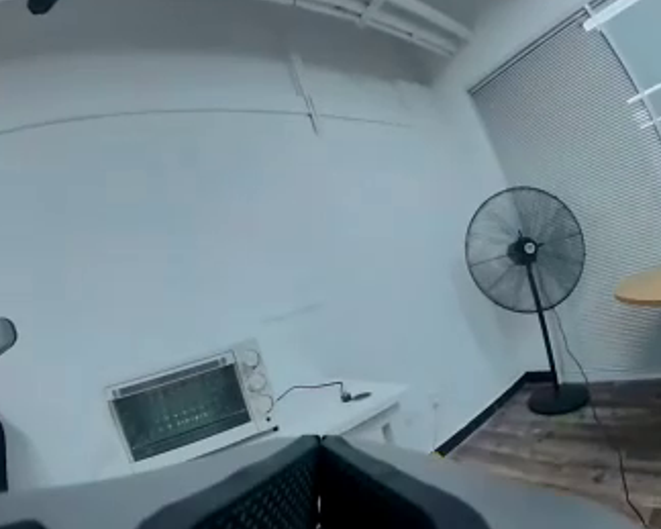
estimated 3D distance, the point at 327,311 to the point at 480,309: 1.17 meters
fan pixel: 527,252
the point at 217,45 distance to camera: 1.55 meters
